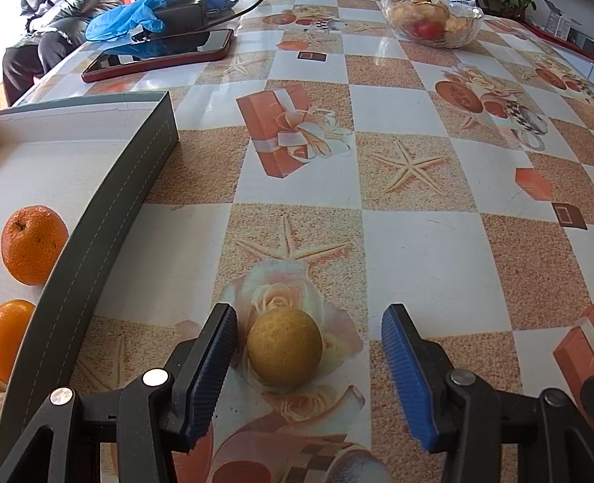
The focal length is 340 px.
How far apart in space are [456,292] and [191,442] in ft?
0.382

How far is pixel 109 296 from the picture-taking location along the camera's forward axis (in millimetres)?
132

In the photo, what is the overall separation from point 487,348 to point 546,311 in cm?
4.2

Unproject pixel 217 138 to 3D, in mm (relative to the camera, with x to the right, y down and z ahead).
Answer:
(-49, -63, 195)

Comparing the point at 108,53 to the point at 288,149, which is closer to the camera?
the point at 288,149

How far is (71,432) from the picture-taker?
53mm

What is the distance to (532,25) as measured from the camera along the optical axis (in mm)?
1423

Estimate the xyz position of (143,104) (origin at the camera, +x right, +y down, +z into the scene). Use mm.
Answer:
(-93, -81, 175)

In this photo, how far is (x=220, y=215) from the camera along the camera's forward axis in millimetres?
158

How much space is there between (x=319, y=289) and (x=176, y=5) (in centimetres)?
37.0

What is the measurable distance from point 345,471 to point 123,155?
156mm

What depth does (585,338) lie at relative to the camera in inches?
4.40

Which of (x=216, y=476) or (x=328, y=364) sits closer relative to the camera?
(x=216, y=476)

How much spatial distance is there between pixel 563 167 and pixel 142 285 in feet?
0.911

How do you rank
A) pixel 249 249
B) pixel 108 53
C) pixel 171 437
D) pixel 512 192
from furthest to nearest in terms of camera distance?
pixel 108 53 > pixel 512 192 > pixel 249 249 > pixel 171 437

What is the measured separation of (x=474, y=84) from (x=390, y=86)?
0.306ft

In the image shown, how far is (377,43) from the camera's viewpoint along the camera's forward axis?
29.8 centimetres

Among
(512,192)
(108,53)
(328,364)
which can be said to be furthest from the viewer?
(108,53)

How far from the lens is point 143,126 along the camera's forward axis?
0.148 metres

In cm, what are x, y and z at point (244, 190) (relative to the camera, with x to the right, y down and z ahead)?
(-2.7, -2.6, 16.6)

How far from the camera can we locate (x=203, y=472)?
91mm

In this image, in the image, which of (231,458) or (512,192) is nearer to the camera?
(231,458)

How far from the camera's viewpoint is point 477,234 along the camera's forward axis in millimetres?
149
